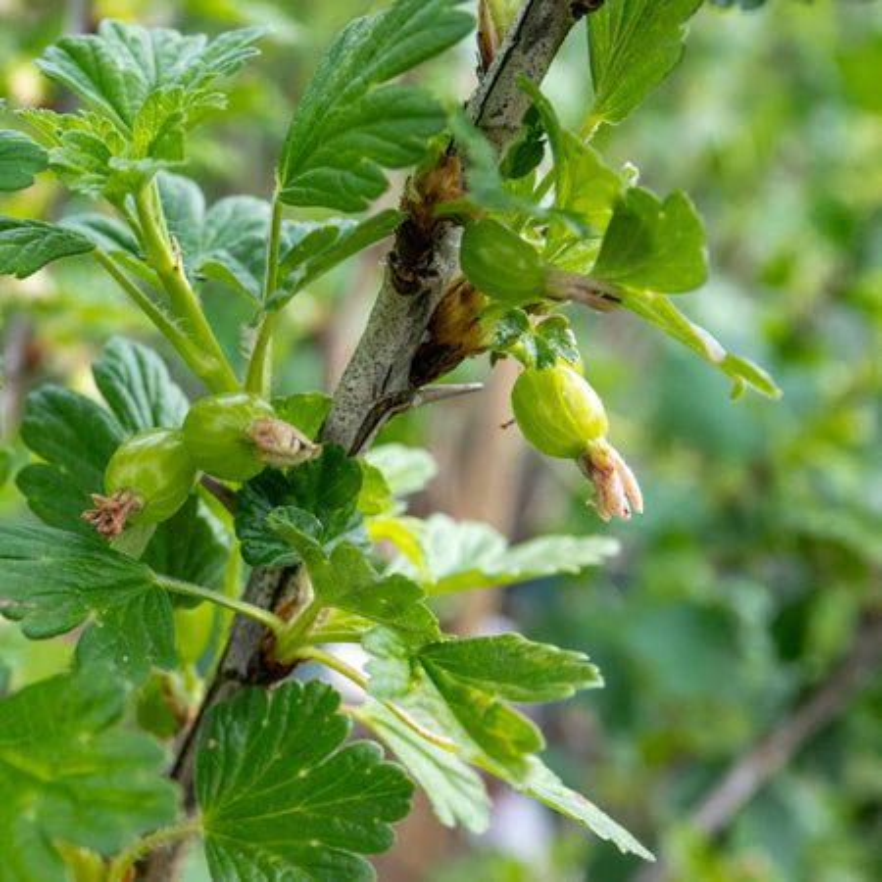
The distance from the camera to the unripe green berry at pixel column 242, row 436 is 15.0 centimetres.
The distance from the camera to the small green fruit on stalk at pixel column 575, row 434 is 15.4 centimetres.
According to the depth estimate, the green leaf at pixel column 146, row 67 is 16.5 centimetres from the camera.
